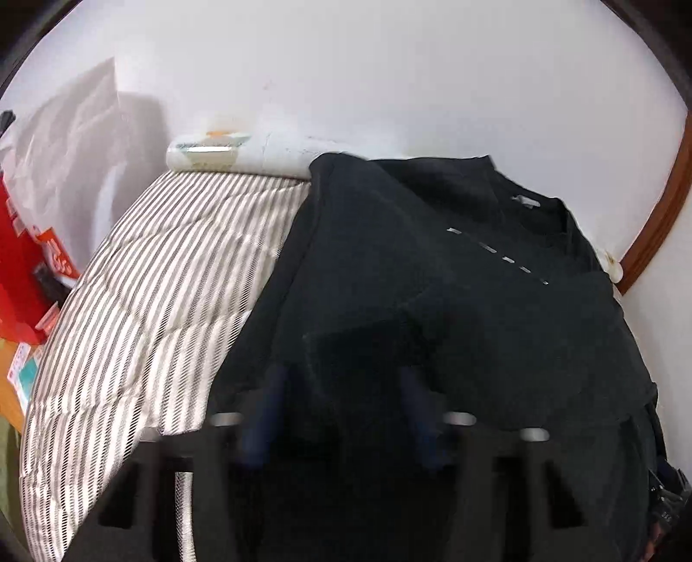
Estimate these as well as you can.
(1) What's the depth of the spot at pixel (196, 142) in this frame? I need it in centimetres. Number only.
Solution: 22.0
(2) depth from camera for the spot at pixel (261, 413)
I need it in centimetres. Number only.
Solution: 7.5
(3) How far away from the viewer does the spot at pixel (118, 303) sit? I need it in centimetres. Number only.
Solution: 13.3
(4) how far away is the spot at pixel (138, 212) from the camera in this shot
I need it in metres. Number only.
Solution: 0.189
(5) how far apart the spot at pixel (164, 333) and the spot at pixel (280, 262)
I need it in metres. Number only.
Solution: 0.084
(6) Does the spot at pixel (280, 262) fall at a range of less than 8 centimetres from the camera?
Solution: no
